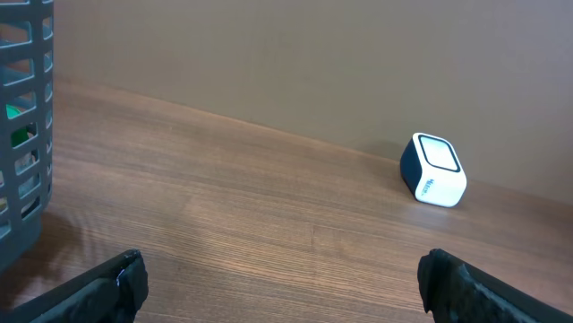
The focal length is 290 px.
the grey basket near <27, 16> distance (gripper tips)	22cm
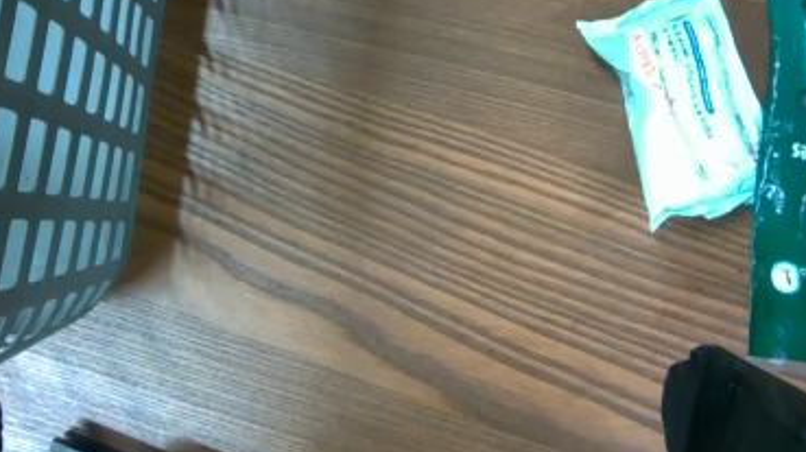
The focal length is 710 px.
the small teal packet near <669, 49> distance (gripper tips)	33cm
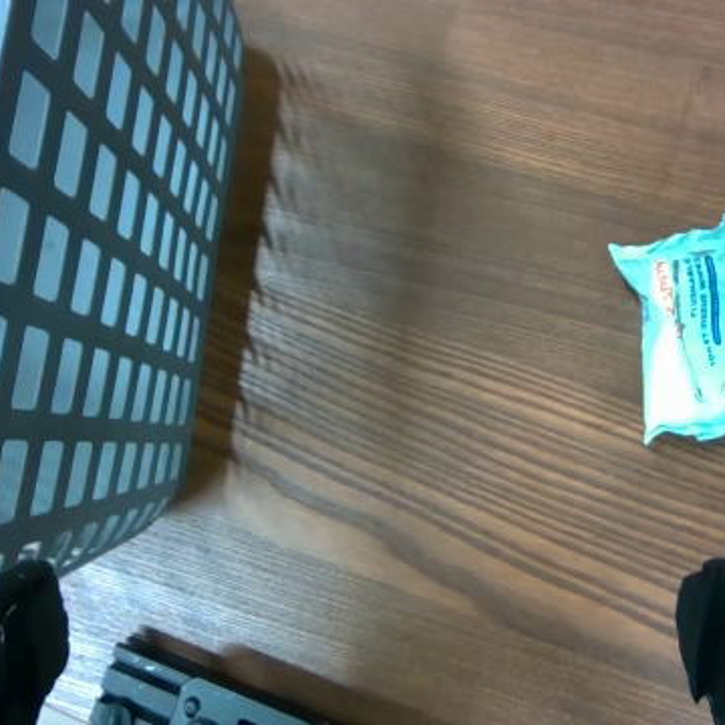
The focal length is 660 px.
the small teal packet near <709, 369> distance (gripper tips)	32cm
